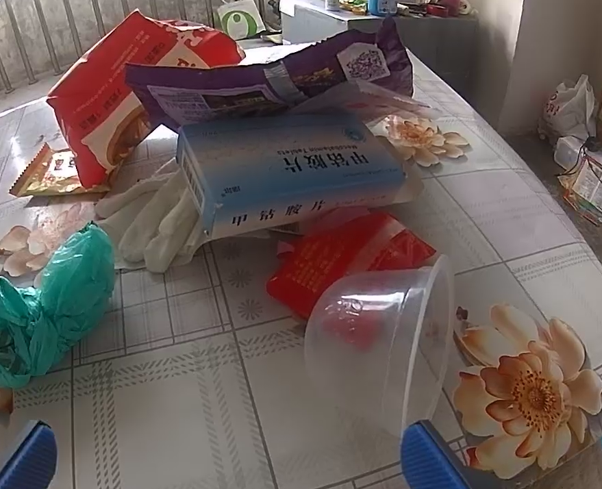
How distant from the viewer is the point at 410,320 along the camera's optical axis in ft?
0.482

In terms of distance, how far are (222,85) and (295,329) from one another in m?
0.140

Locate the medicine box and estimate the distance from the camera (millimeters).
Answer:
[292, 172], 240 millimeters

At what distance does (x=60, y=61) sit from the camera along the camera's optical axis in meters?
1.897

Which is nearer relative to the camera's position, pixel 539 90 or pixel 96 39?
pixel 539 90

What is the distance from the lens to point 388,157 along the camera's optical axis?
27.5 cm

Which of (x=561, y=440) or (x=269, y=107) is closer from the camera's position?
(x=561, y=440)

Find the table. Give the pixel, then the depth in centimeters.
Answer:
(155, 398), 19.7 centimeters

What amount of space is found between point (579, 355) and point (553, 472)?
81mm

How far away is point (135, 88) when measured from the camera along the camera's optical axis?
233 millimetres

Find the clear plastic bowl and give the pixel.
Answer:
[388,330]

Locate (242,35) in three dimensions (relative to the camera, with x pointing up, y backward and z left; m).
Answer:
(1.138, -2.071, 0.262)

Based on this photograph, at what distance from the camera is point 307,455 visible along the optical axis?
180mm

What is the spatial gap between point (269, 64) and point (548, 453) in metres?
0.249

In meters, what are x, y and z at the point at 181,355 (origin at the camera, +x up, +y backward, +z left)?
(-0.060, -0.217, 0.065)

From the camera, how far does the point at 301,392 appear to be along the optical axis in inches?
8.07

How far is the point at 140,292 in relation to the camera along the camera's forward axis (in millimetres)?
247

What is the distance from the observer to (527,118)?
1.390m

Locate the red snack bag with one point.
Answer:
(123, 94)

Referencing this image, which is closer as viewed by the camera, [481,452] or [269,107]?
[481,452]

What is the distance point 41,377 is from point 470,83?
1.570 m
